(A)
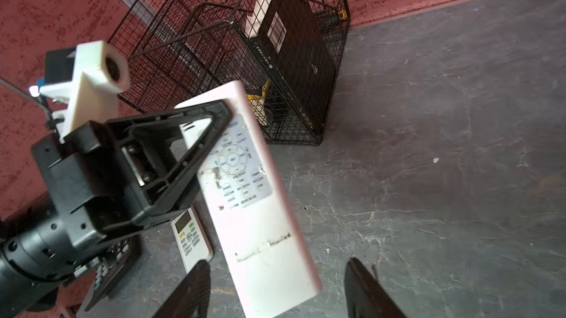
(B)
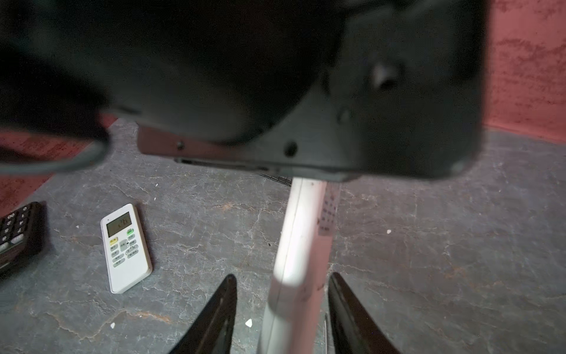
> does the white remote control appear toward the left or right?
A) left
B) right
A)
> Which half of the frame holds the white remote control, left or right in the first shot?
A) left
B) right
A)
